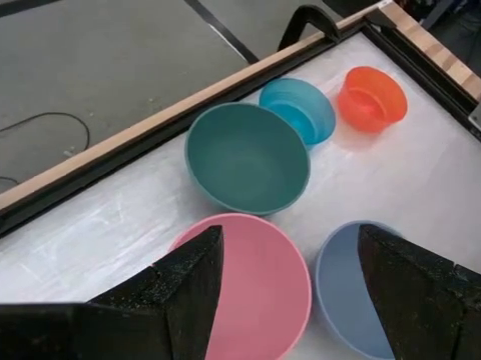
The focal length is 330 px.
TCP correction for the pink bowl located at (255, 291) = 0.018 metres to the left, 0.185 metres down.
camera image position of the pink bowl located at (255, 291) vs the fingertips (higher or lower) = Lower.
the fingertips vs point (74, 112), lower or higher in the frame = Lower.
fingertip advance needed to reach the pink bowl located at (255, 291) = 0.206 metres.
